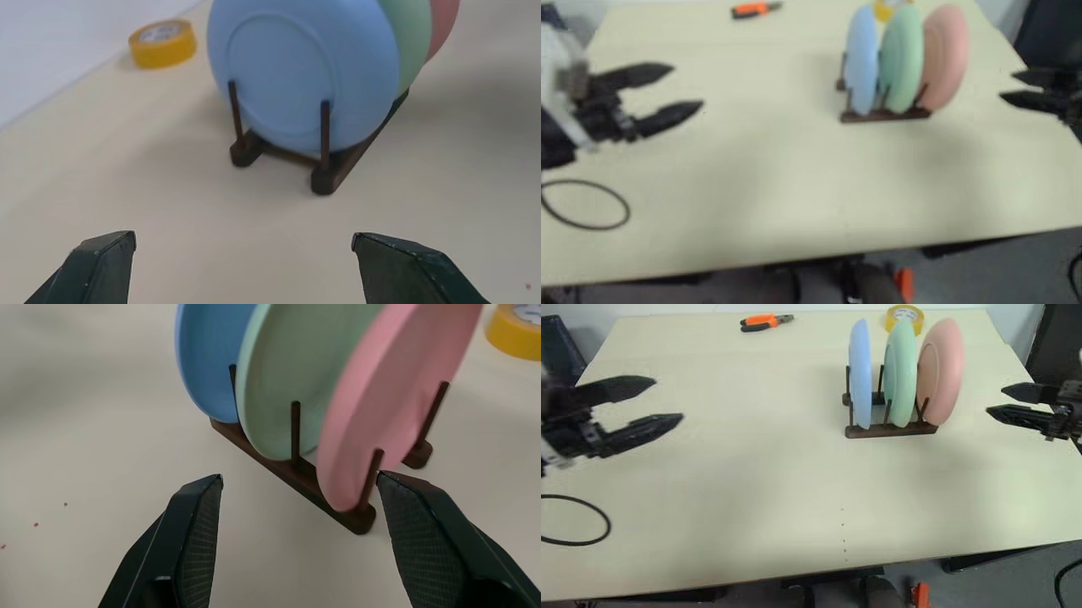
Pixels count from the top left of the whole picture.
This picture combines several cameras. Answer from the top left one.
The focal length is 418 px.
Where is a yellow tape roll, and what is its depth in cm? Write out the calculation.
Location: (162, 42)
Opposite edges: (131, 52), (195, 37)
Size in the image = √((195 − 131)² + (52 − 37)²) = 66 px
Actual size ≈ 9.8 cm
Distance from the camera = focal length × actual size / size in the image = 418 × 9.8 / 66 = 62.1 cm
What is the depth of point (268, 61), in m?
0.326
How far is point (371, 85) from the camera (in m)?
0.300
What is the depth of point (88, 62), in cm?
65.9
